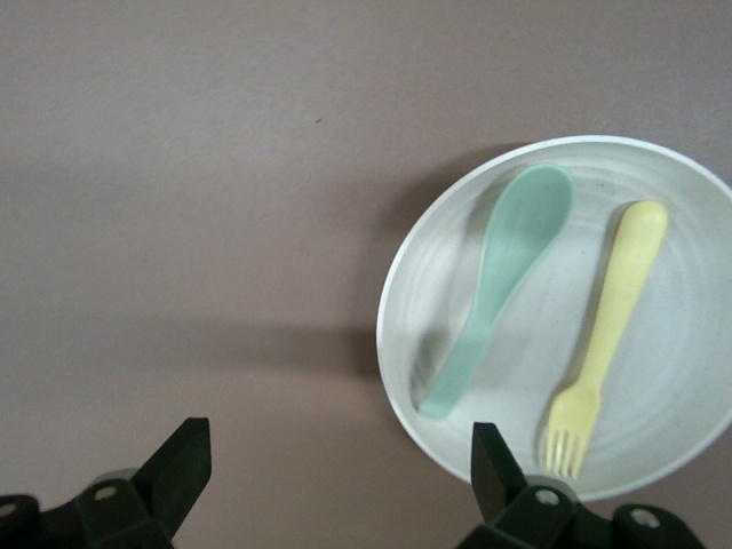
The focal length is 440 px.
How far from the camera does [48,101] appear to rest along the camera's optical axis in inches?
8.97

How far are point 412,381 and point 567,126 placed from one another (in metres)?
0.16

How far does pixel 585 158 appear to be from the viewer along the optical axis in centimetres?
22.1

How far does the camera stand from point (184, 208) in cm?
24.0

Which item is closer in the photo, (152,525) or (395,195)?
(152,525)

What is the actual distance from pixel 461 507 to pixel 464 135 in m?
0.23

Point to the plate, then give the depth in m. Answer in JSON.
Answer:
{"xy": [686, 378], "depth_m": 0.250}

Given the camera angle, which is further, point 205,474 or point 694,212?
point 694,212

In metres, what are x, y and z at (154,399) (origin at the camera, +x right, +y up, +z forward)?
(-0.131, -0.073, 0.269)

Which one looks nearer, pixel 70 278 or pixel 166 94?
pixel 166 94

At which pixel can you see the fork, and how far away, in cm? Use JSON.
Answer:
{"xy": [606, 336], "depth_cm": 24.2}

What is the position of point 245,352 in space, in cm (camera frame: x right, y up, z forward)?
(-7.3, -4.3, 26.0)

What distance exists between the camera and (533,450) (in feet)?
0.88

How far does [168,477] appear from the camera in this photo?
0.12 m

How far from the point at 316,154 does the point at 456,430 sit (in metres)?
0.18

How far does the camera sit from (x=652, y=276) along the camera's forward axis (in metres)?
0.24

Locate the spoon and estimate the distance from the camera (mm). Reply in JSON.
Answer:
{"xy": [504, 276], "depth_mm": 230}

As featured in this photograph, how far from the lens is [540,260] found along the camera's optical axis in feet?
0.75

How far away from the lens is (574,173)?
22.6 centimetres

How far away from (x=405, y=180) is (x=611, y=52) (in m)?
0.12
